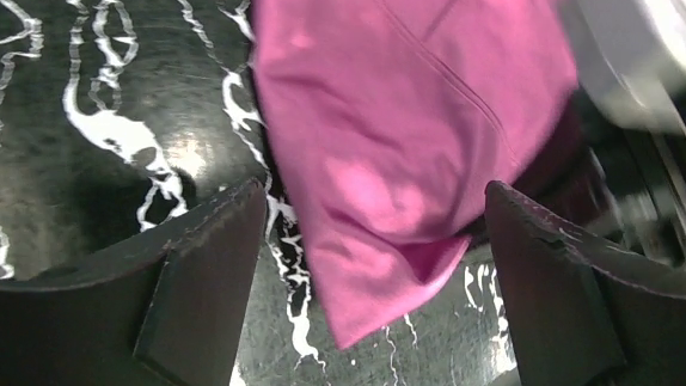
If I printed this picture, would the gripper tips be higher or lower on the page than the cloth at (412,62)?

lower

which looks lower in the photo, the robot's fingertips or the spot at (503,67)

the robot's fingertips

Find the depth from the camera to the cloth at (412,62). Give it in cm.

25.0cm

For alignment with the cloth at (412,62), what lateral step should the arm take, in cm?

right by 1.7cm

